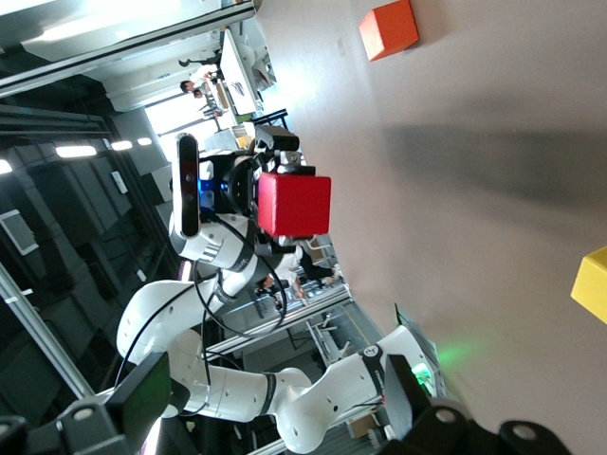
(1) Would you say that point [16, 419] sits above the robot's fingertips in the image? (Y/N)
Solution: N
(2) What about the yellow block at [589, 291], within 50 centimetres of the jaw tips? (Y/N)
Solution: Y
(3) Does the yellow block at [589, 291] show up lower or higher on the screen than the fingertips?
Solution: Higher
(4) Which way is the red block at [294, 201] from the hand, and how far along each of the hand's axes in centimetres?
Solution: Right 0.2 centimetres, up 6.5 centimetres and forward 17.8 centimetres
